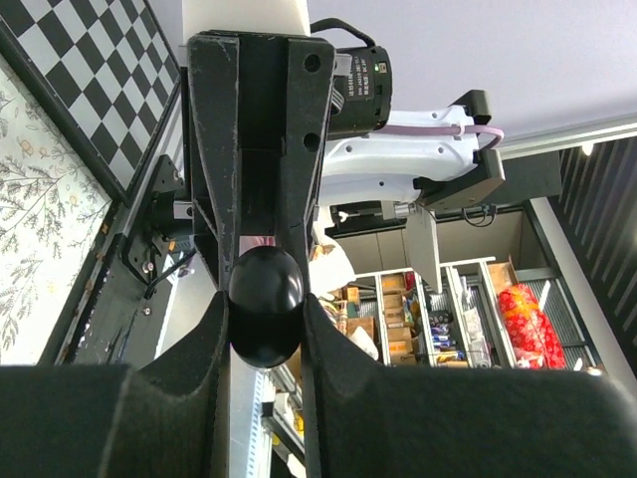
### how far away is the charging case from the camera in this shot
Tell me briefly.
Around 12.7 centimeters.

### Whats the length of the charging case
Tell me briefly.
Around 3.7 centimeters, longest side.

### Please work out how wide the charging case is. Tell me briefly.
Close to 2.1 centimeters.

